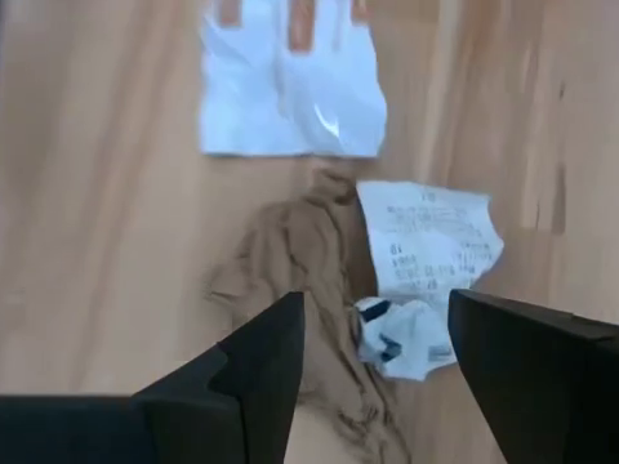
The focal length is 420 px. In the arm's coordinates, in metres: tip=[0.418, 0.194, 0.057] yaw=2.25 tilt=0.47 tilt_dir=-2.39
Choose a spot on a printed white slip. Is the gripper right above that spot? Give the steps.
Printed white slip: pixel (424, 245)
Spot straight below the gripper: (371, 300)
Error right in the image: about 0.020 m
Error up in the image: about 0.020 m
Image right, in the arm's axes = (cos(yaw), sin(yaw)) = (cos(2.25), sin(2.25)) = (-0.628, 0.778)
Image up, in the arm's axes = (-sin(yaw), cos(yaw)) = (-0.778, -0.628)
Move = error right * image right + error up * image up = 0.020 * (-0.628, 0.778) + 0.020 * (-0.778, -0.628) = (-0.028, 0.003) m
New position = tip + move = (0.418, 0.194) + (-0.028, 0.003) = (0.390, 0.197) m
Length of the move = sqrt((-0.028)^2 + 0.003^2) = 0.028 m
Lined up (within 0.02 m)? 0.028 >= 0.02, so no
